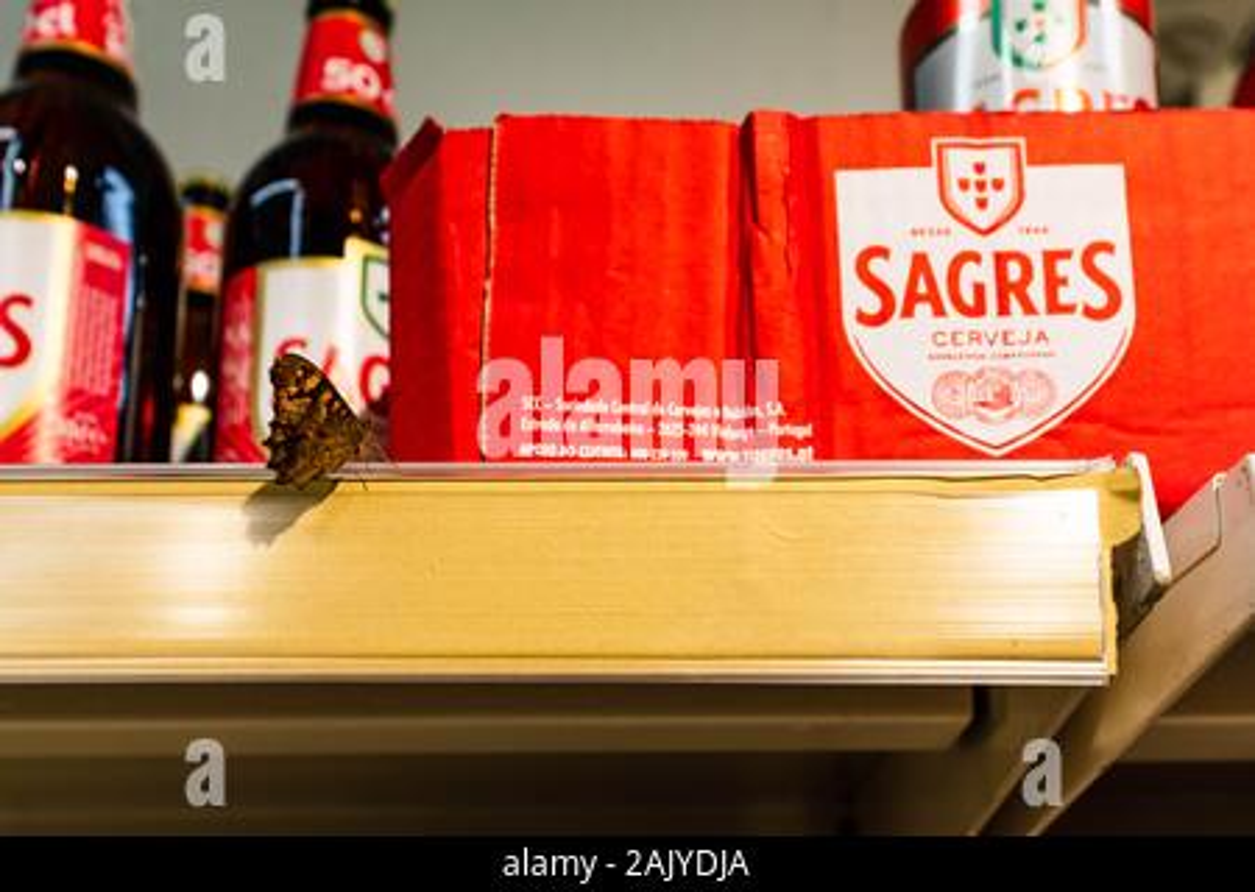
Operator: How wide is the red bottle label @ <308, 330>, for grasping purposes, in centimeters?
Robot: roughly 5.7cm
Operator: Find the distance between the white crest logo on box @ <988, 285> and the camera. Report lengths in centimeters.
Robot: The camera is 60.7cm from the white crest logo on box @ <988, 285>.
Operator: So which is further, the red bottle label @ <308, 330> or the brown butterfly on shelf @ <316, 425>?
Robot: My answer is the red bottle label.
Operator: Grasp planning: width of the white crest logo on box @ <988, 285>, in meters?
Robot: Best guess: 0.077m.
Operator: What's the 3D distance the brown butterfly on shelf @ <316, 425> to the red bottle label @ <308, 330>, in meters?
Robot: About 0.204m, straight-line.
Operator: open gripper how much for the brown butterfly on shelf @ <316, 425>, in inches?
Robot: I'd say 1.1in.
